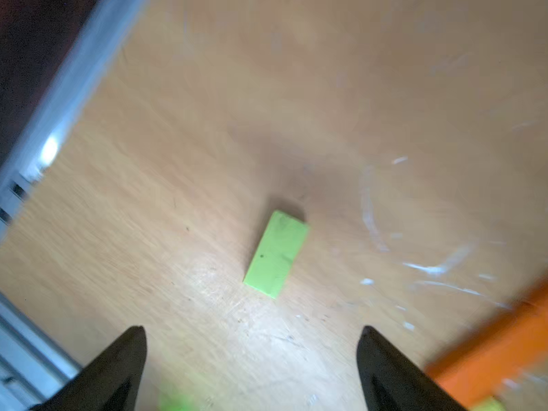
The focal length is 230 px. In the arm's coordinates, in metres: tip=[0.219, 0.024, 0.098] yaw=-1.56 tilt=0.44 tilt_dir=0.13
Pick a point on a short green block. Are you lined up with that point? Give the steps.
Short green block: at (277, 255)
Spot straight below the gripper: (251, 273)
Gap right in the image ≈ 0.019 m
Gap up in the image ≈ 0.014 m
Image right, in the arm's axes = (cos(yaw), sin(yaw)) = (cos(-1.56), sin(-1.56)) = (0.011, -1.000)
Image up, in the arm's axes = (-sin(yaw), cos(yaw)) = (1.000, 0.011)
Move = gap right × image right + gap up × image up = 0.019 × (0.011, -1.000) + 0.014 × (1.000, 0.011) = (0.014, -0.019) m
New position = tip + move = (0.219, 0.024) + (0.014, -0.019) = (0.233, 0.005) m
Length of the move = √(0.014² + (-0.019)²) = 0.024 m
Lined up (within 0.02 m)? 0.024 ≥ 0.02, so no
